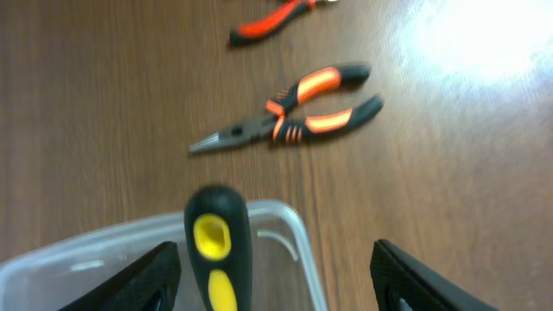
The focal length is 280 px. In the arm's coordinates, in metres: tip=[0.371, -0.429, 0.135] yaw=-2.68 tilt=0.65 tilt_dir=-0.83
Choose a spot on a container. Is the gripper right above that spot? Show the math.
Container: pixel (50, 276)
Where the gripper would land: (310, 224)
Offset right in the image ≈ -0.249 m
Offset up in the image ≈ -0.055 m
Image right, in the arm's axes = (cos(yaw), sin(yaw)) = (cos(-2.68), sin(-2.68)) = (-0.895, -0.445)
Image up, in the arm's axes = (-sin(yaw), cos(yaw)) = (0.445, -0.895)
Move = offset right × image right + offset up × image up = -0.249 × (-0.895, -0.445) + (-0.055) × (0.445, -0.895) = (0.198, 0.160) m
Goal = tip + move = (0.371, -0.429) + (0.198, 0.160) = (0.569, -0.269) m
Distance to move = √(0.198² + 0.160²) = 0.255 m
Lined up (within 0.02 m)? 0.255 ≥ 0.02, so no
